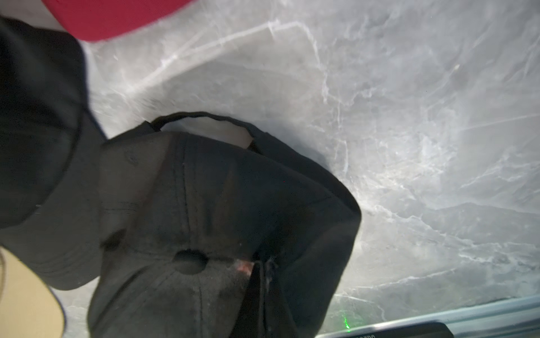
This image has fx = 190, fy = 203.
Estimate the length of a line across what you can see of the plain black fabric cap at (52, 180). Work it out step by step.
Real size: about 24.4 cm
Edges: (52, 30), (52, 286)
Apparent size = 286 - 30 = 256 px
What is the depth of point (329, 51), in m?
0.149
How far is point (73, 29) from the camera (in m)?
0.147
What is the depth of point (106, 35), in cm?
14.3
